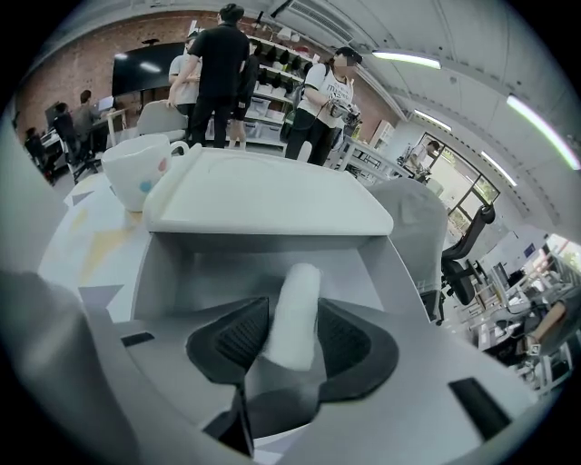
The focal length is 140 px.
Okay, the open white box located at 182,269 versus the spot at 398,195: which one's closer to the camera? Tell me briefly. Should be the open white box located at 182,269.
Okay, the spot at 190,275 versus the spot at 271,144: which one's closer to the camera? Tell me briefly. Should be the spot at 190,275.
Okay, the spot at 392,249 versus the spot at 207,183: which one's closer to the camera? Tell me briefly. Should be the spot at 207,183.
Okay, the spot at 232,224 versus the spot at 217,299: which one's closer to the camera? Tell me briefly. Should be the spot at 232,224.
Measure the spot at 207,183 to the open white box located at 182,269, straight line. Tell me briefly. About 90 mm.
The spot at 392,249 is how far from the spot at 232,224? Tell me briefly. Somewhere around 183 mm.
